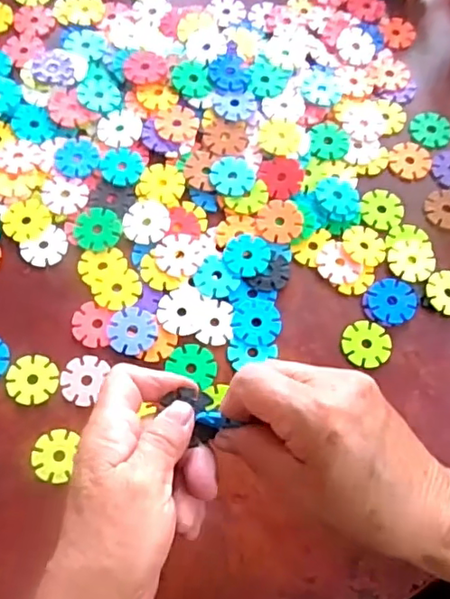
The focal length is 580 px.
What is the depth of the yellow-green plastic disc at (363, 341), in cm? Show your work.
Endpoints: (339, 345), (392, 345)
True span ≈ 3.5 cm
Apparent span = 392 - 339 = 53 px
Distance from the camera = focal length * true span / apparent span = 580 * 3.5 / 53 = 38.3 cm
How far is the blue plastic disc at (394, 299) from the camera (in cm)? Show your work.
Endpoints: (362, 302), (419, 302)
True span ≈ 3.9 cm
Apparent span = 419 - 362 = 57 px
Distance from the camera = focal length * true span / apparent span = 580 * 3.9 / 57 = 39.7 cm
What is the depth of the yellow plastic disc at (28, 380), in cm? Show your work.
Endpoints: (4, 380), (59, 380)
True span ≈ 3.4 cm
Apparent span = 59 - 4 = 55 px
Distance from the camera = focal length * true span / apparent span = 580 * 3.4 / 55 = 35.9 cm
